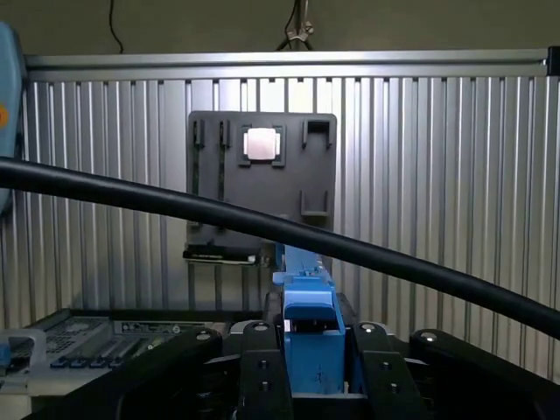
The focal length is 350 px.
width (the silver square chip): 5 cm
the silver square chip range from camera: 46 cm
